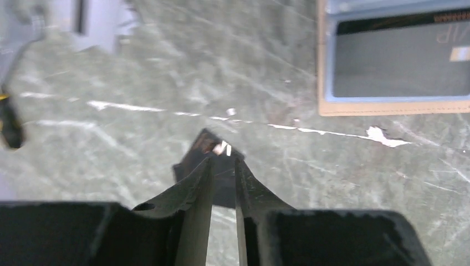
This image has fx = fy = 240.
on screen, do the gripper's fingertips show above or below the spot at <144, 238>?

above

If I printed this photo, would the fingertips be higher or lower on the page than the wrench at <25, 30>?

lower

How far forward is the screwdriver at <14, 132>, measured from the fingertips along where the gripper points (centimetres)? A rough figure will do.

13 centimetres

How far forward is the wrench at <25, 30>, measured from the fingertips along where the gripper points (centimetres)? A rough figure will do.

16 centimetres

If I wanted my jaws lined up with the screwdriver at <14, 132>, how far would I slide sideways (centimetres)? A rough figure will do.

left by 31 centimetres

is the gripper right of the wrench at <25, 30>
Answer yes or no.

yes

